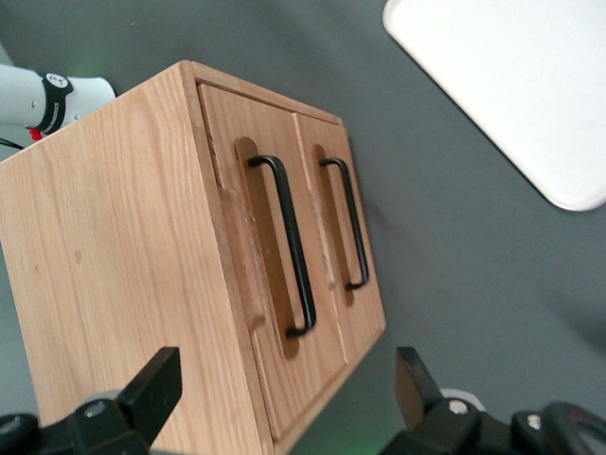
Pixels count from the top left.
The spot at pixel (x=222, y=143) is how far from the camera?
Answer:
30.1 centimeters
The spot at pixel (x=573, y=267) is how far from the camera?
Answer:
45.2 centimeters
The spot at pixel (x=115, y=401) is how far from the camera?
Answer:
10.2 centimeters
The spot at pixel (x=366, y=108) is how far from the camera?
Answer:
55.6 centimeters
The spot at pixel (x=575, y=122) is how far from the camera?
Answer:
43.1 centimeters
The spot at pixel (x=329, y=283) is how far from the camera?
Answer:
41.8 centimeters
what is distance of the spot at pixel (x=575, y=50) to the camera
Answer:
42.2 centimeters
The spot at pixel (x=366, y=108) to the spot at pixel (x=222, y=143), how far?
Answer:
32.2 centimeters
